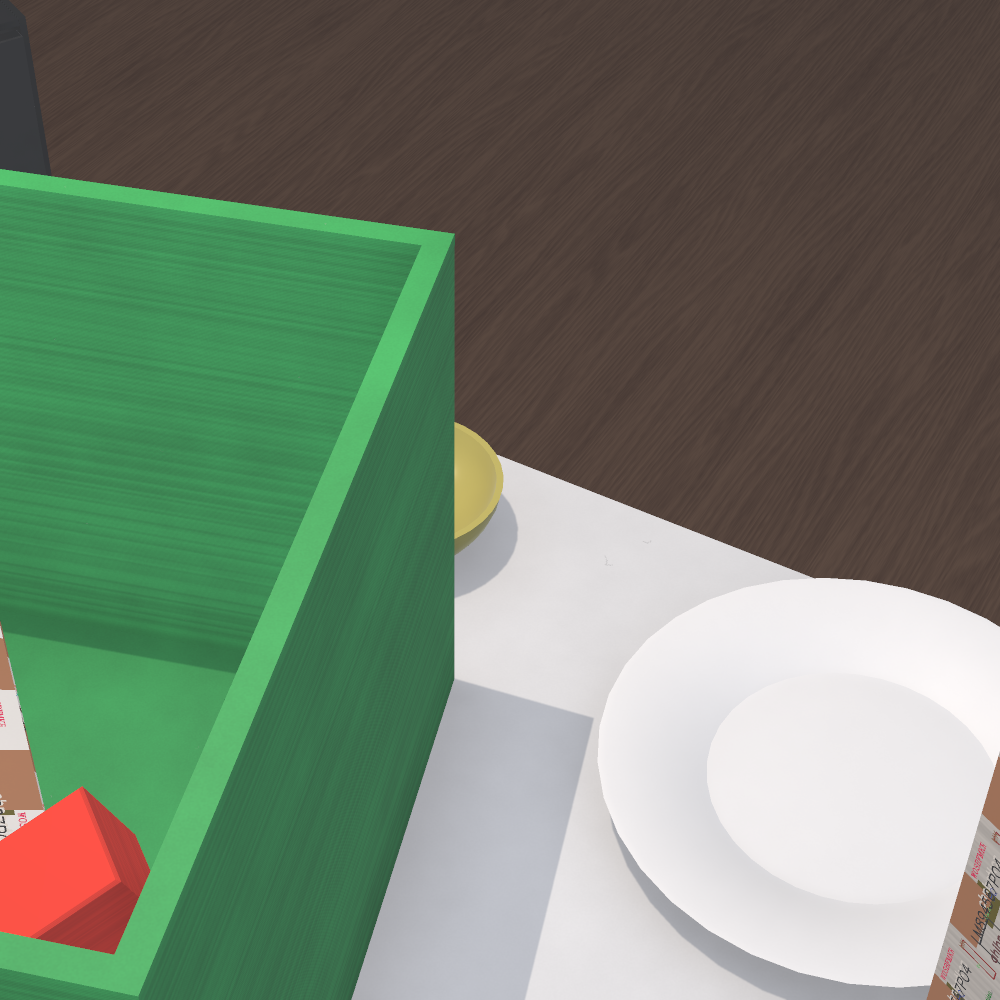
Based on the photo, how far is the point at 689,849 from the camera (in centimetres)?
72.0

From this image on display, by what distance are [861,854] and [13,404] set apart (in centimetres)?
36.0

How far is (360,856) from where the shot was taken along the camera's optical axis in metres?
0.658

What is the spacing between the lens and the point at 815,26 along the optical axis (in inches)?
121.18

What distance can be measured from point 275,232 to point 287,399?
73 millimetres

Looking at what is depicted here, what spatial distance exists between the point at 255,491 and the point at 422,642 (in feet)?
0.290

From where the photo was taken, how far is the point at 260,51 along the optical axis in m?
2.993

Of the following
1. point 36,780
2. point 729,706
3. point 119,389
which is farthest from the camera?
point 729,706

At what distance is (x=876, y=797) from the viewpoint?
748 millimetres

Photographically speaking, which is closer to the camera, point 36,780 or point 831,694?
point 36,780

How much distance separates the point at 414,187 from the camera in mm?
2727

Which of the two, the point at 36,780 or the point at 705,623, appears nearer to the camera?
the point at 36,780

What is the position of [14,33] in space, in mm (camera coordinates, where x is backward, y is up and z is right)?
(-1484, 356, -371)

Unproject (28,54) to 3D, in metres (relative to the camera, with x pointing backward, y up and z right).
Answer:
(-1.507, 0.345, -0.366)

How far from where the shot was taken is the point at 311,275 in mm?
659

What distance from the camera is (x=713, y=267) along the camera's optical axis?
259.9cm

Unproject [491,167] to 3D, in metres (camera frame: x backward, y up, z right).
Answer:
(-2.767, 0.473, -0.012)

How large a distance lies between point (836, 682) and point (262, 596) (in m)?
0.235

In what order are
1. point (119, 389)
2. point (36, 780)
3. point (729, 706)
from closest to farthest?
point (36, 780) < point (119, 389) < point (729, 706)

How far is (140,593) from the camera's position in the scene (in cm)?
78.8

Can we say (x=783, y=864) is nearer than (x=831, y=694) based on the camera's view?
Yes

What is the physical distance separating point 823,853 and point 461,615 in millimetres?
186

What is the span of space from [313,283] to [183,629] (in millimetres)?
198
